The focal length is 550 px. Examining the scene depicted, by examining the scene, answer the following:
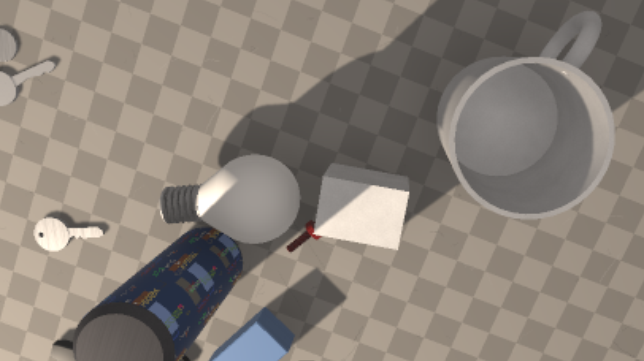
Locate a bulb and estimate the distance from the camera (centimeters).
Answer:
[238, 200], 35.0 centimeters

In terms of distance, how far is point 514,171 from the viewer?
14.80 inches

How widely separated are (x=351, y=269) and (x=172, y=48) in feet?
0.666

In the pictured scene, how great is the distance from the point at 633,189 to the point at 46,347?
457 mm

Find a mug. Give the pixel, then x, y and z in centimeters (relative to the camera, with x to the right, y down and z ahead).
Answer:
[530, 127], at (14.4, -3.7, 36.8)

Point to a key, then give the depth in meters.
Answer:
(62,233), 0.434 meters

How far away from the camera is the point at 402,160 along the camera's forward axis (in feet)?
1.278

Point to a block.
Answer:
(362, 206)

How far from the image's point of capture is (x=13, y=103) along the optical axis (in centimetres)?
42.0

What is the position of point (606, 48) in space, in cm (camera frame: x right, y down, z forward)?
(19.2, -8.9, 35.3)

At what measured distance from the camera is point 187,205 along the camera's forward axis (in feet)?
1.231

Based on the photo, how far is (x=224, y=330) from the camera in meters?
0.438

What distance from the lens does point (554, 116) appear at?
36.4 cm

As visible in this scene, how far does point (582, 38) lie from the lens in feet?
0.905

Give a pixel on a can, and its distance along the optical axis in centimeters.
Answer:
(157, 314), 29.6 centimeters

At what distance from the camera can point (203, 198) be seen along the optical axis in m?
0.368

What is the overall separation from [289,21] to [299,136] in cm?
8.0

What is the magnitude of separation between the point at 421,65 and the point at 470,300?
17.6 cm

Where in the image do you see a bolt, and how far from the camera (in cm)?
[303, 236], 40.2 cm

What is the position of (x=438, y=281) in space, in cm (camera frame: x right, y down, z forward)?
(8.7, 7.4, 40.6)
